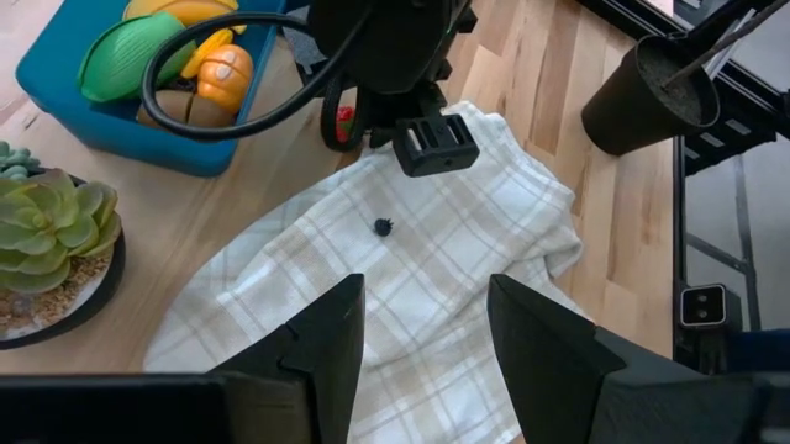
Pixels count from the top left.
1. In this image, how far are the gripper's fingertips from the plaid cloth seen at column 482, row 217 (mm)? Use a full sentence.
The Euclidean distance from the gripper fingertips to the plaid cloth is 281 mm.
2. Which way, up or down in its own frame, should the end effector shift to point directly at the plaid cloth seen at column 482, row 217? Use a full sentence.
To aim directly at the plaid cloth seen at column 482, row 217, the end effector must shift, in its own frame, down.
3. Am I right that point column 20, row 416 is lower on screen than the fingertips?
Yes.
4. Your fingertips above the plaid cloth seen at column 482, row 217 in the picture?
No.
